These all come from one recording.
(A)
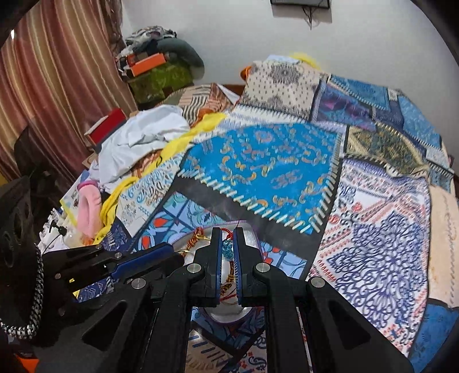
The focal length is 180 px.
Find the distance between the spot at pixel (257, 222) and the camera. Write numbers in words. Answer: two hundred one millimetres
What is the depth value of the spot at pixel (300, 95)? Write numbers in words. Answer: four hundred fourteen millimetres
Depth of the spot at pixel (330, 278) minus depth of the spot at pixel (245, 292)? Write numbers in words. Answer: fifty-eight millimetres
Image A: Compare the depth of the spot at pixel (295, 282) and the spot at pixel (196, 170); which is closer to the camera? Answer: the spot at pixel (295, 282)
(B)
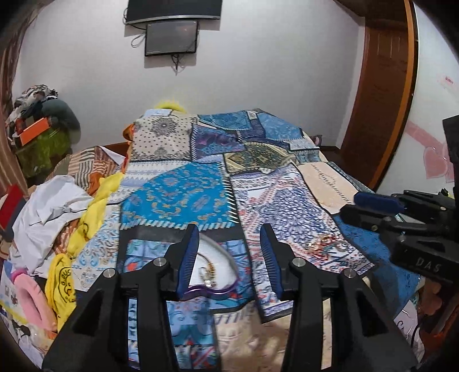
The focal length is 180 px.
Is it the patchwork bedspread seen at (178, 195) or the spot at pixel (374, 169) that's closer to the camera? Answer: the patchwork bedspread seen at (178, 195)
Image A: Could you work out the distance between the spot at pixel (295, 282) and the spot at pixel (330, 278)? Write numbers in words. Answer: ninety-three millimetres
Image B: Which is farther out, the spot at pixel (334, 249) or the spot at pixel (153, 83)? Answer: the spot at pixel (153, 83)
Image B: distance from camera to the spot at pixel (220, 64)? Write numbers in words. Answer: one thousand one hundred ninety-six millimetres
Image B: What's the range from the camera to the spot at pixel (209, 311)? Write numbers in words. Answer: one hundred seventy-six millimetres
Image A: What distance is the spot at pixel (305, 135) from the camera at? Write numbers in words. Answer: three hundred millimetres
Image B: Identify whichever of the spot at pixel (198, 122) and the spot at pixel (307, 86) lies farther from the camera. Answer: the spot at pixel (307, 86)
